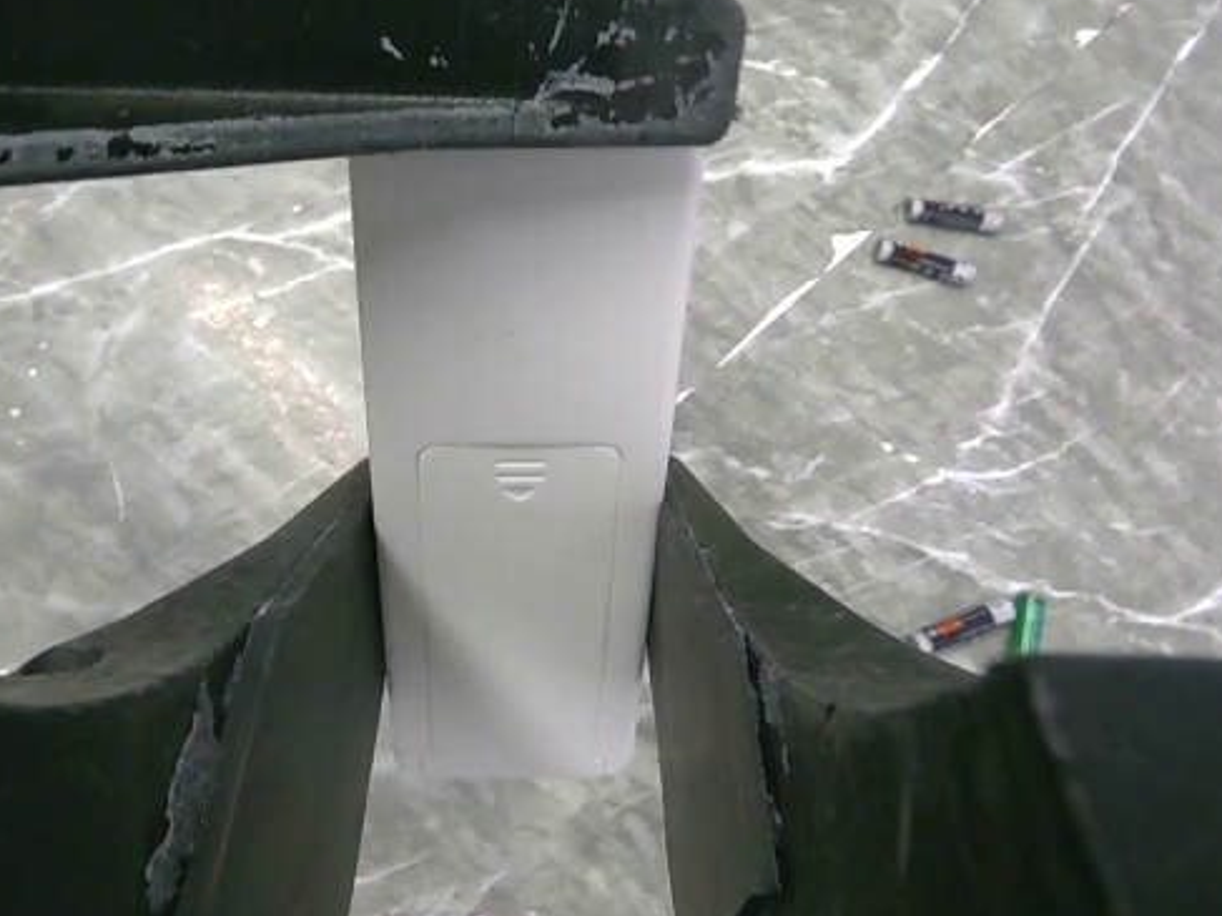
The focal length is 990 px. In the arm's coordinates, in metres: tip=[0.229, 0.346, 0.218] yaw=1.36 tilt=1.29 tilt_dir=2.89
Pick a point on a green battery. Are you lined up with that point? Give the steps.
Green battery: pixel (1027, 626)
Going straight down, the gripper lands at: (517, 478)
Error right in the image ≈ 0.210 m
Error up in the image ≈ 0.011 m (as if seen from straight overhead; perspective puts the point's pixel below the landing spot)
Image right, in the arm's axes = (cos(yaw), sin(yaw)) = (cos(1.36), sin(1.36)) = (0.209, 0.978)
Image up, in the arm's axes = (-sin(yaw), cos(yaw)) = (-0.978, 0.209)
Move = error right × image right + error up × image up = 0.210 × (0.209, 0.978) + 0.011 × (-0.978, 0.209) = (0.033, 0.208) m
Target = tip + move = (0.229, 0.346) + (0.033, 0.208) = (0.262, 0.554) m
Length of the move = √(0.033² + 0.208²) = 0.211 m
Lined up (within 0.02 m)? 0.211 ≥ 0.02, so no
